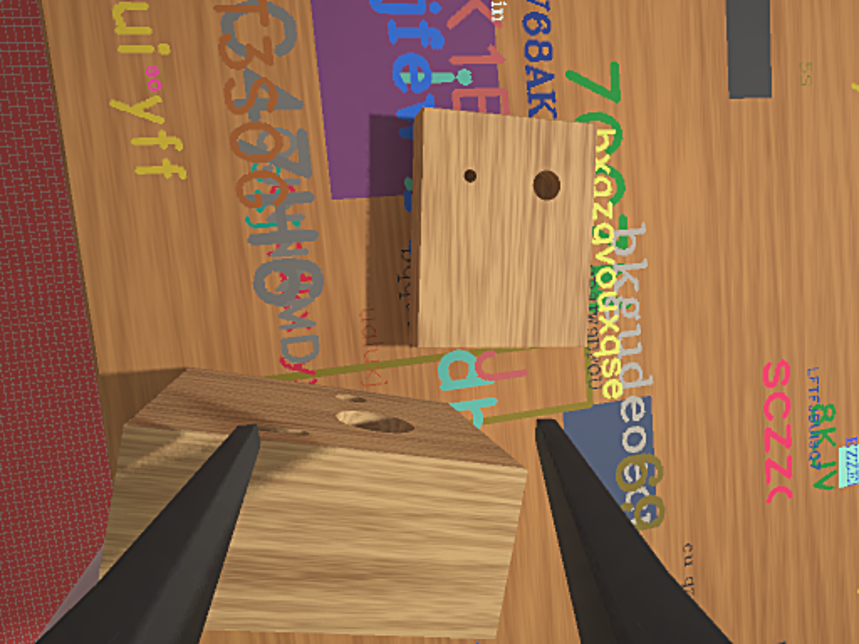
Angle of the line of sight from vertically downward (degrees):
14
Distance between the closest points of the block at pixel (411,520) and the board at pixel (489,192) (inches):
1.0
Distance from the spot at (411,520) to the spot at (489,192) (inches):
5.5
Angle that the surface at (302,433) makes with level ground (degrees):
90
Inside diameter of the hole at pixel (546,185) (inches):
0.5
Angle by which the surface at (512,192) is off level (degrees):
0
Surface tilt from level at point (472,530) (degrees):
0
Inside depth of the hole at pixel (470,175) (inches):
0.3
